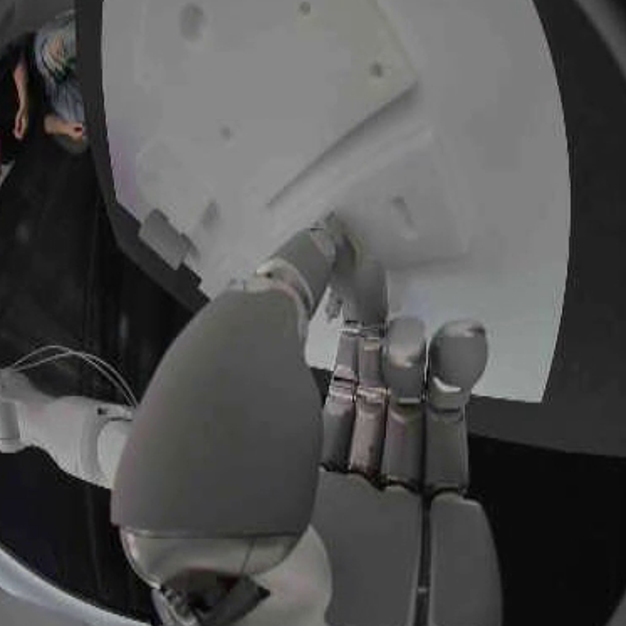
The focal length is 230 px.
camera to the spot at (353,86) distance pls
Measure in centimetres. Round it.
7 centimetres
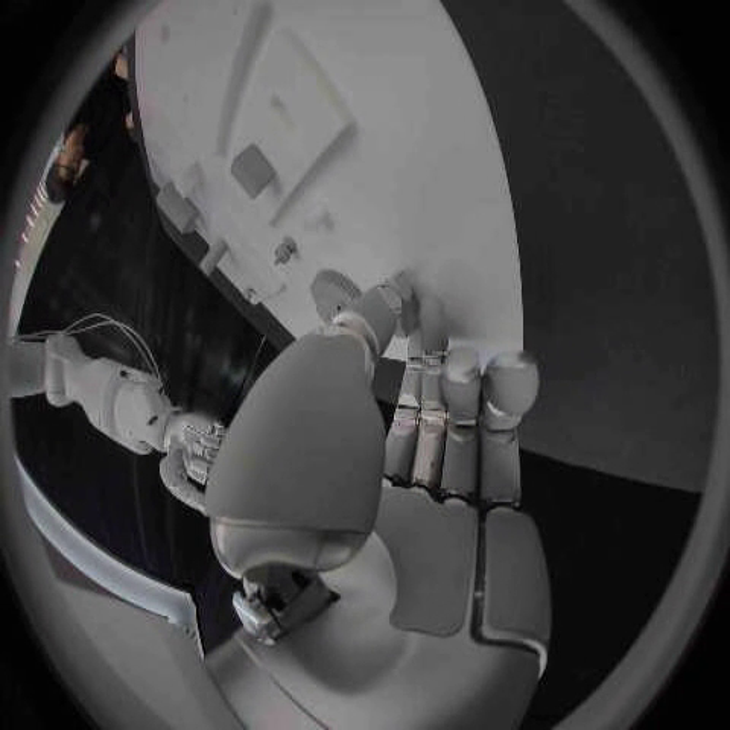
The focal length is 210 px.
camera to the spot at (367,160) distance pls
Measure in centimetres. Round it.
8 centimetres
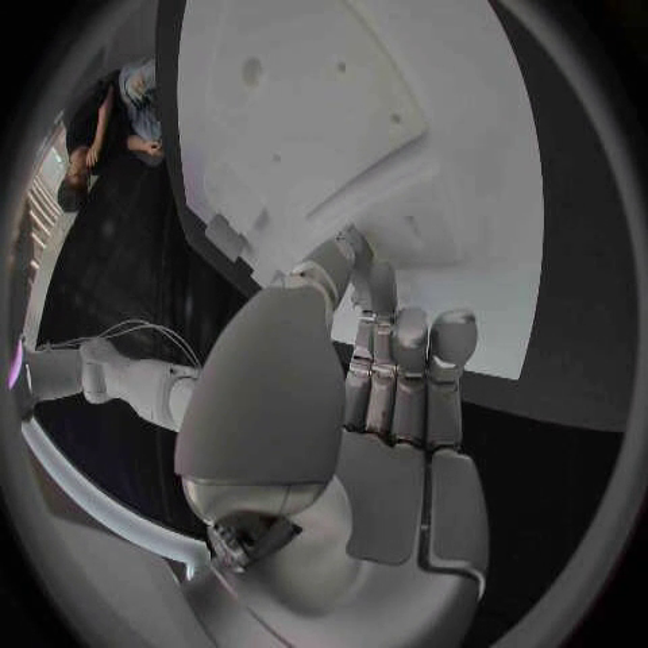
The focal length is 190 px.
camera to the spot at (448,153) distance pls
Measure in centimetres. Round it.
6 centimetres
